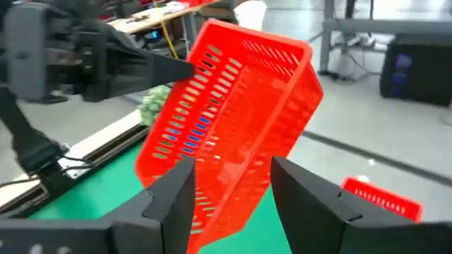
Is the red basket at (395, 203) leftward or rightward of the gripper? Easy: right.
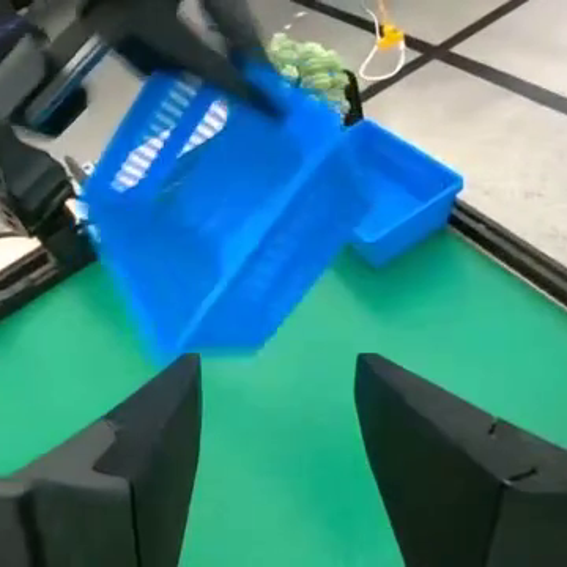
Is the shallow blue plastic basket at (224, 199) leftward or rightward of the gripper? Easy: left.
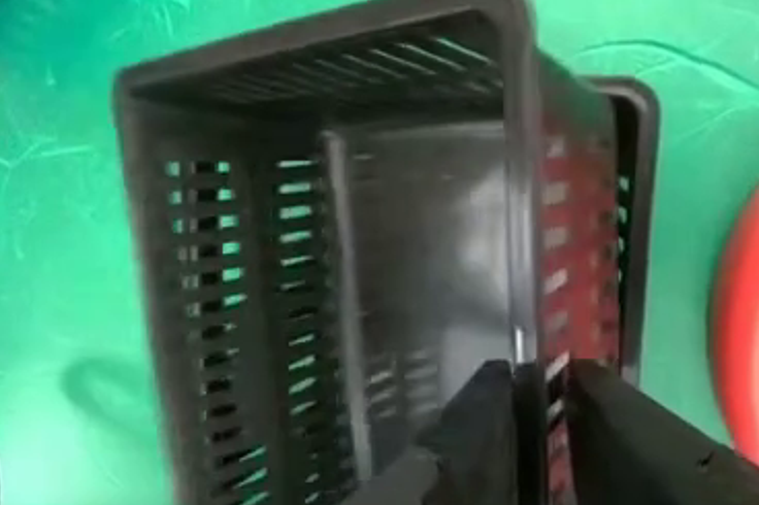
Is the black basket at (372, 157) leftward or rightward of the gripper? Easy: left.
